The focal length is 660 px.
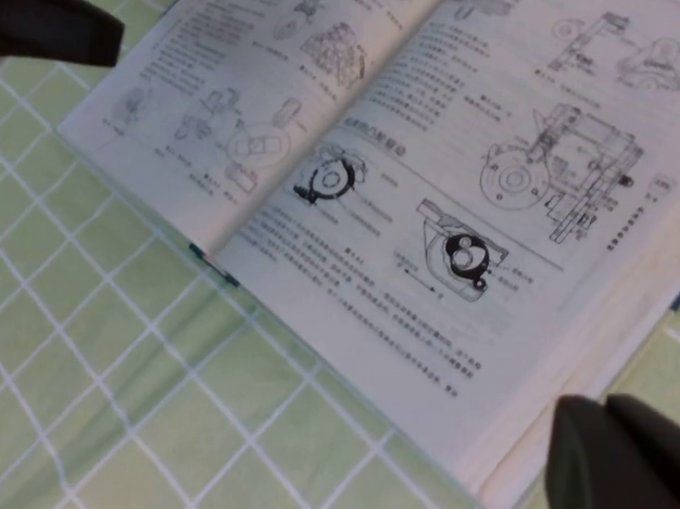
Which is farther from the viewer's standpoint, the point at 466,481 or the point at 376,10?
the point at 376,10

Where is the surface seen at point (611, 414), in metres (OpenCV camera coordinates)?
(0.043, 0.026, 0.106)

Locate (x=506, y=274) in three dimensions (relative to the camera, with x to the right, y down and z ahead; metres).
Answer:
(0.074, 0.009, 0.292)

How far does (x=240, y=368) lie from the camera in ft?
1.092

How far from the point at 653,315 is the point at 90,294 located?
11.83 inches

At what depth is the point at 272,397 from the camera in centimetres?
32.0

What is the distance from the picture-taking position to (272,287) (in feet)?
1.031

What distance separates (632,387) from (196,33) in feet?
1.119

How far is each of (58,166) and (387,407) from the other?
0.304 meters

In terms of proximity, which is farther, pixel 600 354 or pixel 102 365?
pixel 102 365

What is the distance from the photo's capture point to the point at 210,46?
16.62 inches

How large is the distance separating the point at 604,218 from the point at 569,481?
0.210 m

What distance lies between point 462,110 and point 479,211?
2.22 inches

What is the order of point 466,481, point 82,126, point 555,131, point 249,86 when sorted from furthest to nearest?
point 82,126, point 249,86, point 555,131, point 466,481

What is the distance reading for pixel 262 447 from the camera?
30.9cm

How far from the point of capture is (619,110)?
0.312 metres

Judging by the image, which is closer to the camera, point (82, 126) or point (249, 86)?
point (249, 86)

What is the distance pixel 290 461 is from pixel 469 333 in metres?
0.101

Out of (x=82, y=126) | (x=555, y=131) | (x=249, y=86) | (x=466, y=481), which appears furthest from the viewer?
(x=82, y=126)

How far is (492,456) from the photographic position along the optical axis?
0.264 meters

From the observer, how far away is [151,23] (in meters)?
0.494

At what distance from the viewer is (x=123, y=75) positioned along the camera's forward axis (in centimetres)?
46.4

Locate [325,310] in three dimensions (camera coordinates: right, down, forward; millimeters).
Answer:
(-7, 26, 303)
